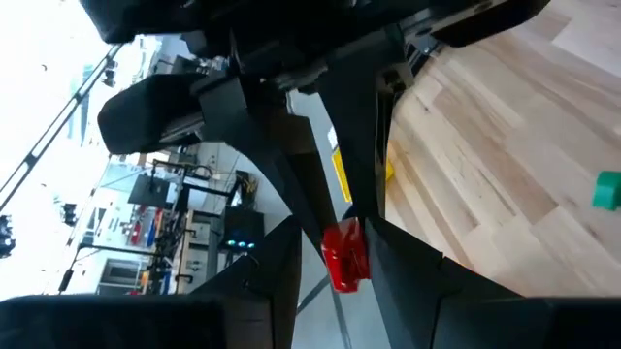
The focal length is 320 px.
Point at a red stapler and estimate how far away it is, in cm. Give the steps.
Position in the image: (345, 261)
Edges: (339, 222), (351, 292)
Apparent size = √((351 - 339)² + (292 - 222)²) = 71 px
Actual size ≈ 2.6 cm
Depth = focal length × actual size / apparent size = 320 × 2.6 / 71 = 11.7 cm
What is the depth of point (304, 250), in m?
2.76
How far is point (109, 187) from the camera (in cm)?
405.4
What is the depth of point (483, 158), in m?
0.46
